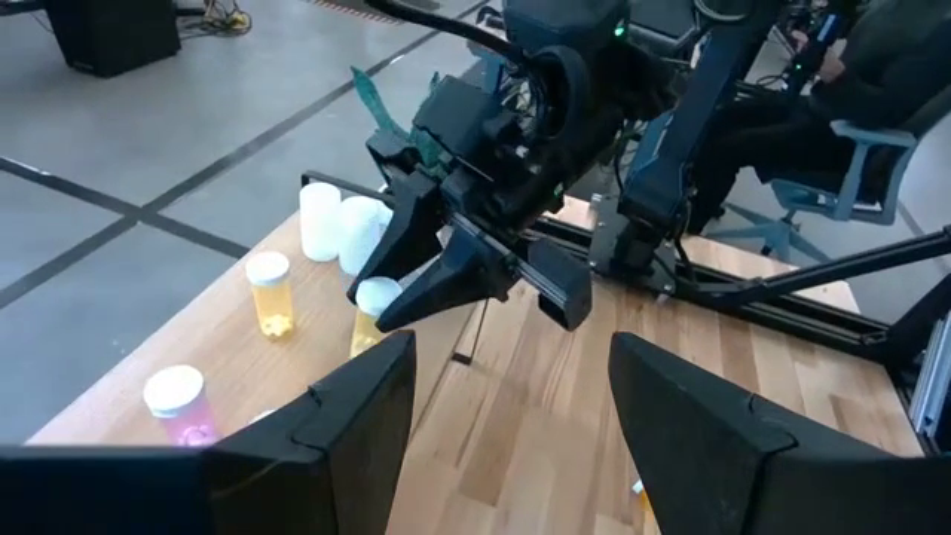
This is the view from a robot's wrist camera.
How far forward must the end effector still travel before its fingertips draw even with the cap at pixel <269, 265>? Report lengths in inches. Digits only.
8.1
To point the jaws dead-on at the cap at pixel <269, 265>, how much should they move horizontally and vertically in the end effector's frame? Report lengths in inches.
5.9 to the left, 2.0 down
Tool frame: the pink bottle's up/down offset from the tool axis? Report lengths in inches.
3.3 down
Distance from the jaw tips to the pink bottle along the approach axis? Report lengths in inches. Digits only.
4.3
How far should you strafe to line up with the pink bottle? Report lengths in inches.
6.5 to the left
